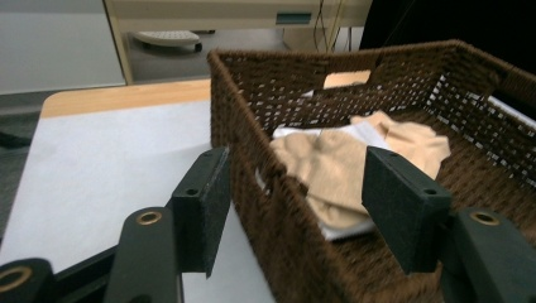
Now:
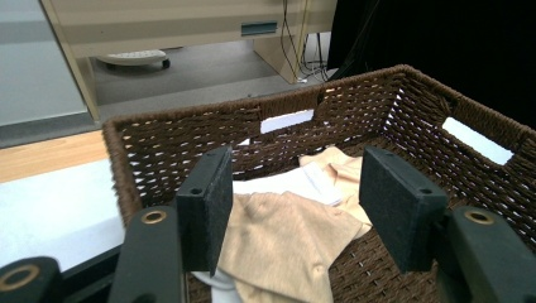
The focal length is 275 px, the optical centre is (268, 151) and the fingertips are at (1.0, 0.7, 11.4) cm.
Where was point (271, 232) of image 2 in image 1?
[339, 161]
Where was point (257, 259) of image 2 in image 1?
[327, 180]
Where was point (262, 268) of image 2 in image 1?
[331, 187]
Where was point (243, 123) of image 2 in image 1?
[311, 74]
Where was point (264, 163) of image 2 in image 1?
[320, 118]
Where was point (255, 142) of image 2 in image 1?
[318, 94]
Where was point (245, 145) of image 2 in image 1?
[309, 97]
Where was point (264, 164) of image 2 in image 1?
[319, 120]
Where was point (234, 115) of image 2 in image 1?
[306, 65]
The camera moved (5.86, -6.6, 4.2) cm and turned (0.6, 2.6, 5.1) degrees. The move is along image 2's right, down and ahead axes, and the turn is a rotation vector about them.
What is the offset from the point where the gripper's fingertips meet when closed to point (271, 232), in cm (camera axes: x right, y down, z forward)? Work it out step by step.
Match in image 1: (339, 161)
Lens distortion: small
With the camera's turn undone = (339, 161) rotated by (-0.6, -2.6, -5.1) degrees = (327, 158)
Disparity in y = 158 - 232 = -74 px
Pixels from centre = 158 - 151 = 7 px
Depth = (focal length * move down - pixels from centre * move ahead) / disparity = (275 * (-6.6) - 7 * 4.2) / (-74) = (-1815 - 29.4) / (-74) = -1844.4 / (-74) = 24.9 cm
Right of the camera = (x - centre x) * depth / focal length = (271 - 268) * 24.9 / 275 = 0.3 cm
Down from the camera = (y - centre y) * depth / focal length = (232 - 151) * 24.9 / 275 = 7.3 cm
Offset = (right, down, depth) - fingertips = (0.3, 7.3, 24.9) - (1.0, 0.7, 11.4) = (-0.7, 6.6, 13.5) cm
Between the fingers? no
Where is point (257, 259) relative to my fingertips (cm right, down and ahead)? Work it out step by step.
Match in image 1: (327, 180)
Lens distortion: small
With the camera's turn undone = (327, 180) rotated by (-0.6, -2.6, -5.1) degrees = (317, 178)
Disparity in y = 178 - 259 = -81 px
Pixels from centre = 178 - 151 = 27 px
Depth = (focal length * move down - pixels from centre * move ahead) / disparity = (275 * (-6.6) - 27 * 4.2) / (-81) = (-1815 - 113.4) / (-81) = -1928.4 / (-81) = 23.8 cm
Right of the camera = (x - centre x) * depth / focal length = (257 - 268) * 23.8 / 275 = -1.0 cm
Down from the camera = (y - centre y) * depth / focal length = (259 - 151) * 23.8 / 275 = 9.3 cm
Offset = (right, down, depth) - fingertips = (-1.0, 9.3, 23.8) - (1.0, 0.7, 11.4) = (-2.0, 8.6, 12.4) cm
Between the fingers? no
